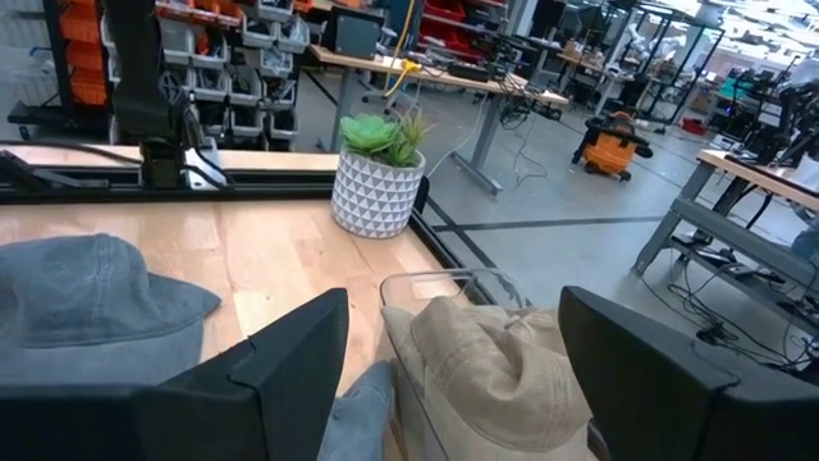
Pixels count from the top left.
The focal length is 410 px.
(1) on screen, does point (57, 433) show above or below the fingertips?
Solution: below
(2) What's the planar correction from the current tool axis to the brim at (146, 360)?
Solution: left 0.233 m, then down 0.165 m
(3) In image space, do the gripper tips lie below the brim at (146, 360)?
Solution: no
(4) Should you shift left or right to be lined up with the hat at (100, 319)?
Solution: left
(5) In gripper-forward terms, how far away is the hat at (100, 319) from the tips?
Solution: about 0.197 m
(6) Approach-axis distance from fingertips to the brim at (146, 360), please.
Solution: about 0.186 m
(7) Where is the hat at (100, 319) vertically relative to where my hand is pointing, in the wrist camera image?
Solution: down 0.132 m
